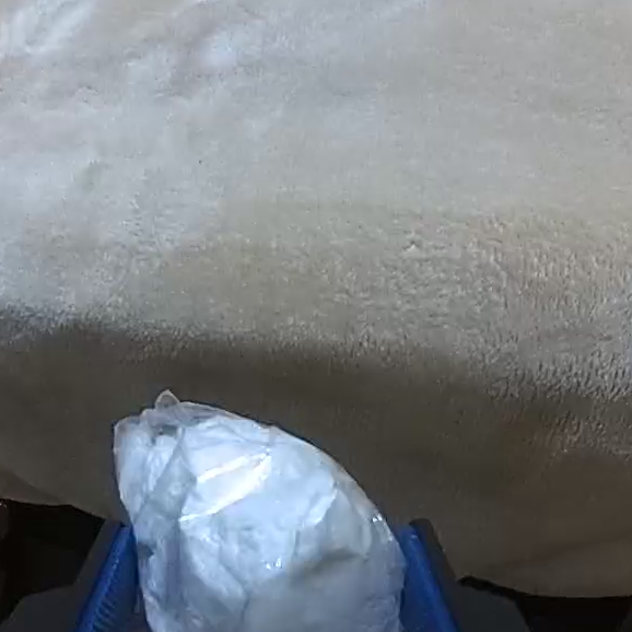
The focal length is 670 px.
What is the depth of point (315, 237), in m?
0.21
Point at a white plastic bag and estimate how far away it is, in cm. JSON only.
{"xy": [271, 570], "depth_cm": 9.2}
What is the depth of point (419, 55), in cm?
23.2
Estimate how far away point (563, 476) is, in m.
0.22
